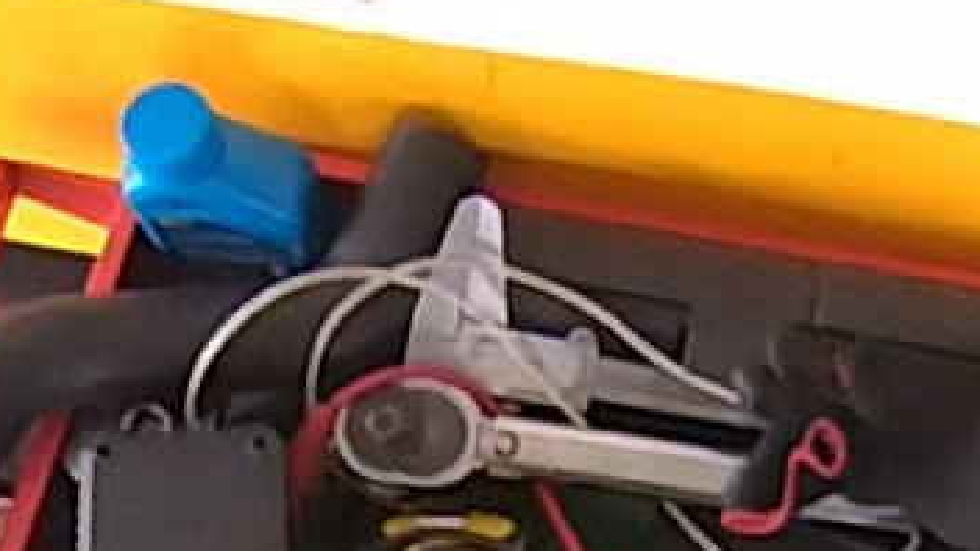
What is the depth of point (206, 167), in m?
0.73
